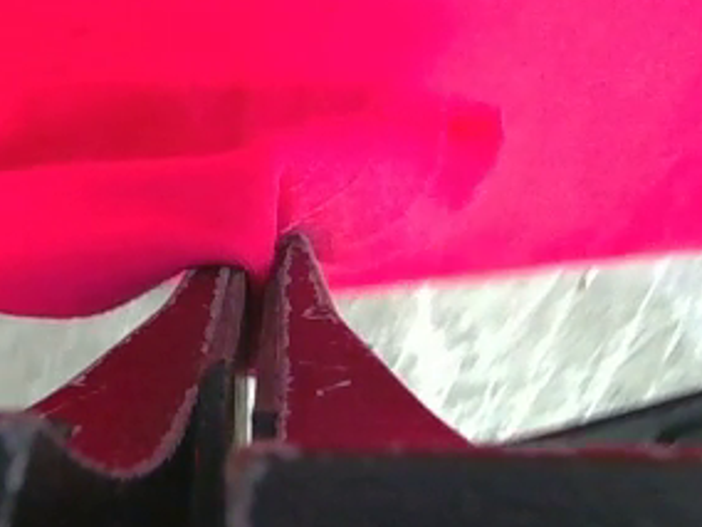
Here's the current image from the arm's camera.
pixel (65, 1) distance from lens: 24.9cm.
pixel (43, 3) ↔ pixel (65, 1) distance: 0.6cm.
true distance pixel (438, 308) to pixel (290, 498): 34.9cm.
pixel (290, 498) depth from viewpoint: 3.3cm.
pixel (510, 85) camera depth: 35.6cm.
pixel (43, 3) camera depth: 24.6cm.
pixel (260, 105) to pixel (28, 60) dist: 7.3cm.
